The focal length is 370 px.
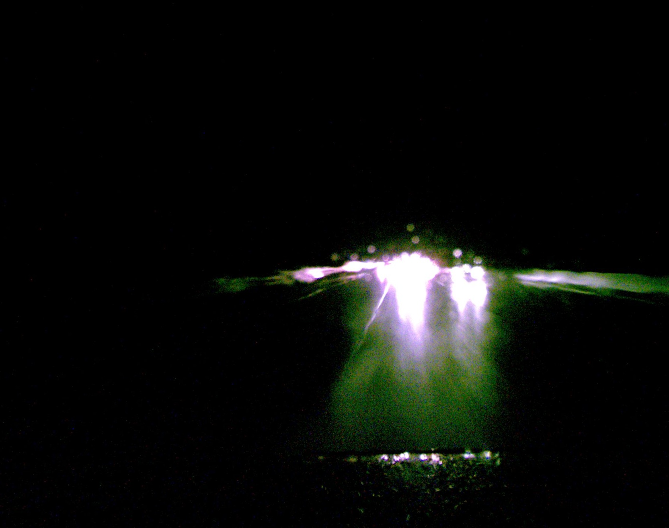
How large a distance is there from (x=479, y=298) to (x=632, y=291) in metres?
5.59

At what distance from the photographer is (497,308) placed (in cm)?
1176

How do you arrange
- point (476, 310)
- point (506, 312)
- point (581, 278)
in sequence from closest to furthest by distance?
point (506, 312) → point (476, 310) → point (581, 278)

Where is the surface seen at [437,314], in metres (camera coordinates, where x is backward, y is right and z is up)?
(-11.04, 3.19, -1.57)

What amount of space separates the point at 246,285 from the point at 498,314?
13.7 metres

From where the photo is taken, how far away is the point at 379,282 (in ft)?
99.4

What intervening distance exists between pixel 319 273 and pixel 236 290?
18611 mm

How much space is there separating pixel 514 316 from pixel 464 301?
3.93 m

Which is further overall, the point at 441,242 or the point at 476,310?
the point at 476,310

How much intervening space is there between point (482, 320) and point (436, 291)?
10.0 m

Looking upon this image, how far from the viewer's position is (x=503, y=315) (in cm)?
1013

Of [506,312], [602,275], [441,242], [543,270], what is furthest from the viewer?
[543,270]

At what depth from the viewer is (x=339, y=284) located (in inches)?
1146

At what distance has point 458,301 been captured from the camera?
45.6 feet

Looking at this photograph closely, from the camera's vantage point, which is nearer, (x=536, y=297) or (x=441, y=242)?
(x=441, y=242)

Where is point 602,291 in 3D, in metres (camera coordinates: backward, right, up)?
(-13.16, 10.65, -1.08)

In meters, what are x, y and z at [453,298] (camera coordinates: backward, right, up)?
(-15.33, 5.16, -1.50)

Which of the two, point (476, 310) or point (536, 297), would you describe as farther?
point (536, 297)

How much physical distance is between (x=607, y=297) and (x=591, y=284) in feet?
5.16

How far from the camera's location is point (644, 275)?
38.3ft

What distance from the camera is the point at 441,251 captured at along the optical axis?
3634 mm

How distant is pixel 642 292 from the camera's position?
1085 cm

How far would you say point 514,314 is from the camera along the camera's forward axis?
1021 cm
